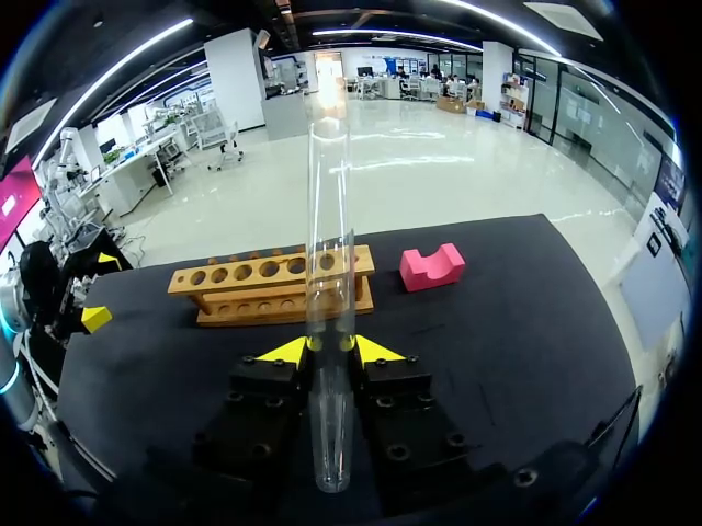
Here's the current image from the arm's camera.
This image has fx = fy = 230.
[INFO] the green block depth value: Can't see any green block
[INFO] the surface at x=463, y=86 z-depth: 414 cm
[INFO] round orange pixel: Round orange not visible
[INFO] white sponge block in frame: No
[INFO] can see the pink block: Yes
